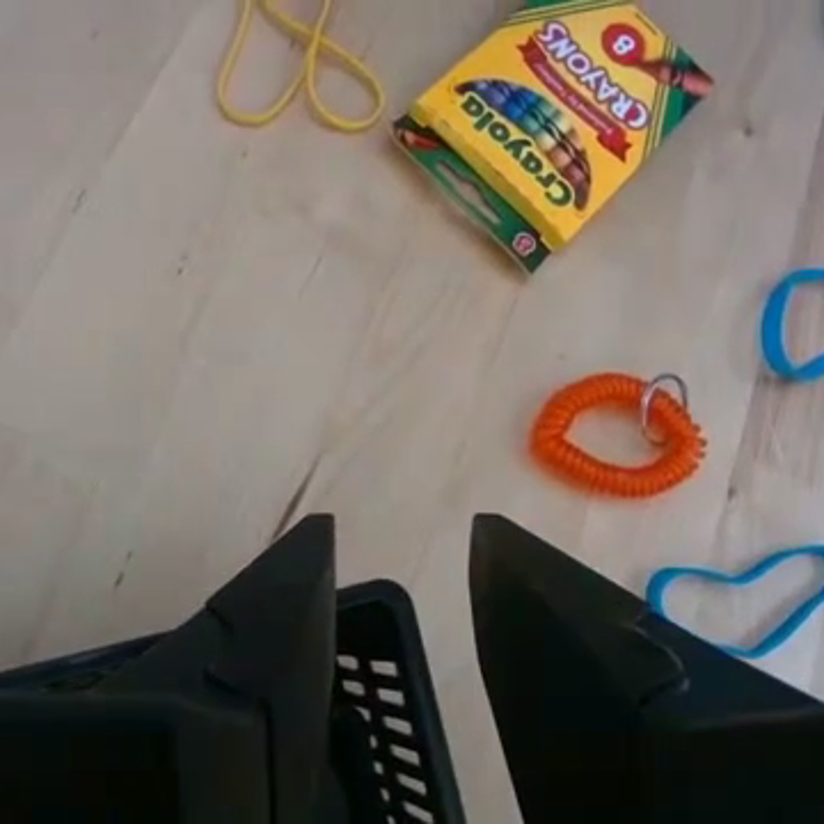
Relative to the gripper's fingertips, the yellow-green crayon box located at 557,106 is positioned 2.7 inches to the right, 2.8 inches up and 7.4 inches forward.
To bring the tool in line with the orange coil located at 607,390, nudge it right.
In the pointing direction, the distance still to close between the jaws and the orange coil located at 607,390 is 5.5 inches.
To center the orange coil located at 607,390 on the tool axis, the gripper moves 3.2 inches to the right and 0.8 inches down.
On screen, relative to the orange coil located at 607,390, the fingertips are lower.
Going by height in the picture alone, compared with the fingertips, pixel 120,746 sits lower.
